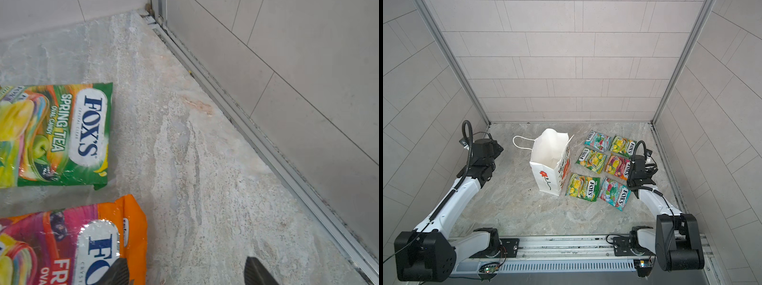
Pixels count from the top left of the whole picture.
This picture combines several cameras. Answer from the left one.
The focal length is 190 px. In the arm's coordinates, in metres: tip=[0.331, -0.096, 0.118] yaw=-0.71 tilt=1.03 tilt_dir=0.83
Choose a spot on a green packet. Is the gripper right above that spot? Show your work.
Green packet: at (39, 137)
Spot straight below the gripper: (176, 277)
Error right in the image ≈ -0.149 m
Error up in the image ≈ 0.120 m
Image right, in the arm's axes = (cos(yaw), sin(yaw)) = (cos(-0.71), sin(-0.71)) = (0.758, -0.652)
Image up, in the arm's axes = (-sin(yaw), cos(yaw)) = (0.652, 0.758)
Move = error right × image right + error up × image up = -0.149 × (0.758, -0.652) + 0.120 × (0.652, 0.758) = (-0.035, 0.188) m
Goal = tip + move = (0.331, -0.096) + (-0.035, 0.188) = (0.296, 0.092) m
Length of the move = √((-0.035)² + 0.188²) = 0.191 m
Lined up (within 0.02 m)? 0.191 ≥ 0.02, so no
